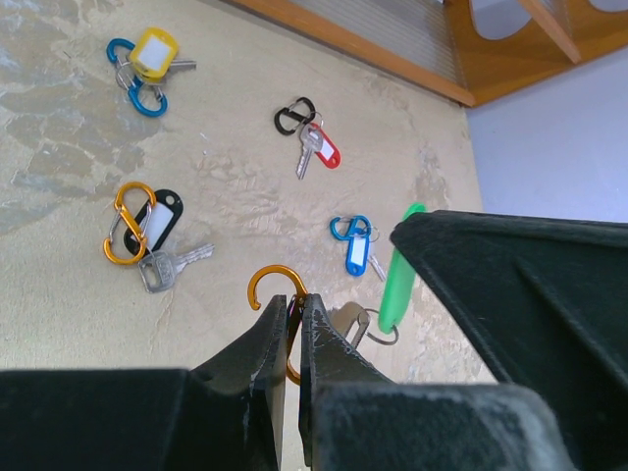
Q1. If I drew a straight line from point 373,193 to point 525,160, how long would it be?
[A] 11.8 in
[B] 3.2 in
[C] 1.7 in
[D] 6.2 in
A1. [A]

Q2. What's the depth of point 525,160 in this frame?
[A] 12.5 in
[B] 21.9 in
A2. [B]

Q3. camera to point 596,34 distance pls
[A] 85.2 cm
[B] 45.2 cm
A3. [B]

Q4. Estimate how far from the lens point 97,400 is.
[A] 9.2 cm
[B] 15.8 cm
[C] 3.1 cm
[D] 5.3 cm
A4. [C]

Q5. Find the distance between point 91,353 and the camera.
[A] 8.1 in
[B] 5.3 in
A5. [A]

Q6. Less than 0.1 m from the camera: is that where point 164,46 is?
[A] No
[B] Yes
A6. [A]

